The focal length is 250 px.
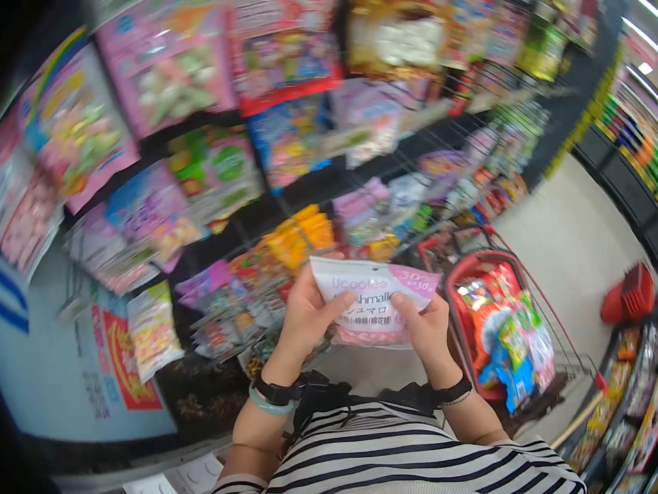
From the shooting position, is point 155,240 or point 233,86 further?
point 155,240

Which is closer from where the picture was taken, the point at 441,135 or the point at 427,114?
the point at 427,114

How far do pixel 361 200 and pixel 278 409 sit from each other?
0.54 meters

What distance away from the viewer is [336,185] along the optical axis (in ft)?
3.61

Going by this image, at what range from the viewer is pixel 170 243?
0.46m

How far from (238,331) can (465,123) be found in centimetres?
115.9

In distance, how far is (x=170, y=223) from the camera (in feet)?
1.41

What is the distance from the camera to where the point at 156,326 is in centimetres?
44.9

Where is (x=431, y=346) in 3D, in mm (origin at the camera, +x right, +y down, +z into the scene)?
(133, 134, 300)

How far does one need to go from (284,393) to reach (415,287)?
22.9cm

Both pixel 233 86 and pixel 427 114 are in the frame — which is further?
pixel 427 114

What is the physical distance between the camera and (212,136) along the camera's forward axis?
388 mm

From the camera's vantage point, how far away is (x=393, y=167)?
98.5 cm

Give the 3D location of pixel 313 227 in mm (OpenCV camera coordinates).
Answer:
(-38, -49, 636)

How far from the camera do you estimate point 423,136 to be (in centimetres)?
81.4

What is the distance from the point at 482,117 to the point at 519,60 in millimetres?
460

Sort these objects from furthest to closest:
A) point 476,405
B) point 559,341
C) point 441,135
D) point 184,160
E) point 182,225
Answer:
point 441,135 > point 559,341 > point 182,225 > point 184,160 > point 476,405

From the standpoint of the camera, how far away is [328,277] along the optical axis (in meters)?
0.31

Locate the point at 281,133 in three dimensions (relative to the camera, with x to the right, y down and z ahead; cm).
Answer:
(-10.4, -23.6, 49.0)

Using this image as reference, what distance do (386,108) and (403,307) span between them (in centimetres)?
42.2

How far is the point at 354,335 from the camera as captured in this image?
360 mm

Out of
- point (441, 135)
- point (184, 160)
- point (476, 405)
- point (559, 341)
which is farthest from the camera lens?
point (441, 135)

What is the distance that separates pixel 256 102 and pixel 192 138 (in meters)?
0.15
